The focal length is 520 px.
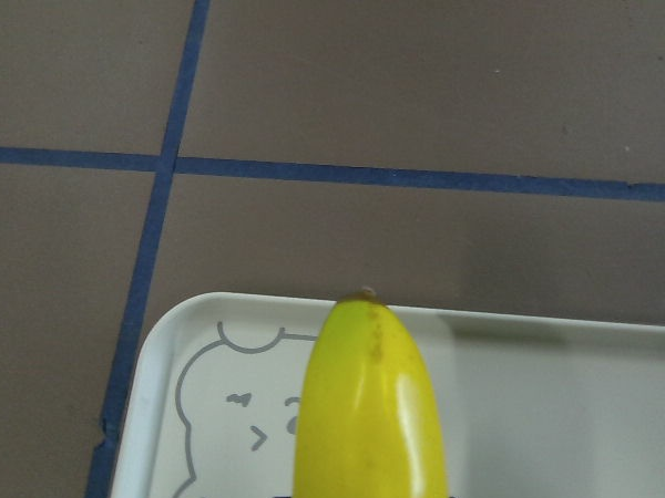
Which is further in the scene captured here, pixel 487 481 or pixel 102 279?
pixel 102 279

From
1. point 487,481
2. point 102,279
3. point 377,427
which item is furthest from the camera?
point 102,279

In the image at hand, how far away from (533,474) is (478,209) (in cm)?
12.0

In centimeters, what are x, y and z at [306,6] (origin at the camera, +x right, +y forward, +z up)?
(-1.5, 30.5, 14.4)

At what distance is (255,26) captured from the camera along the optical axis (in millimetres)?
303

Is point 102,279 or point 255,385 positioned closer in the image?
point 255,385

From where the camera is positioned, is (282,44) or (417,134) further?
(282,44)

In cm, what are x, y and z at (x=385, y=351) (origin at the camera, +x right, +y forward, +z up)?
(1.4, 13.8, -2.7)

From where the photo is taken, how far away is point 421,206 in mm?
257

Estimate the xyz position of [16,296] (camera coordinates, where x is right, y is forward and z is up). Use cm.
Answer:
(-15.7, 25.4, -2.3)

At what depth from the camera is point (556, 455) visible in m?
0.213

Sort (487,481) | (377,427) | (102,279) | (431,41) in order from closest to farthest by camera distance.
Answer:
(377,427), (487,481), (102,279), (431,41)

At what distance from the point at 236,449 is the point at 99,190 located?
0.499 ft

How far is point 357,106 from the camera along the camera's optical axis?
10.99 inches

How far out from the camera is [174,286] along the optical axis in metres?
0.251

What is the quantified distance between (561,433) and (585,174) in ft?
0.412

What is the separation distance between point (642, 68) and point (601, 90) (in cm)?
2.7

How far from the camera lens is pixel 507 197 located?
0.838ft

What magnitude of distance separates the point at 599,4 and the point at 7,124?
0.342 meters

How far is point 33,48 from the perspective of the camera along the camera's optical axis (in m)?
0.308

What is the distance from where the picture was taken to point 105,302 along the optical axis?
250 mm

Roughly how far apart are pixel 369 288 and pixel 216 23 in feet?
0.608

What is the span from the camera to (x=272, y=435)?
0.728ft
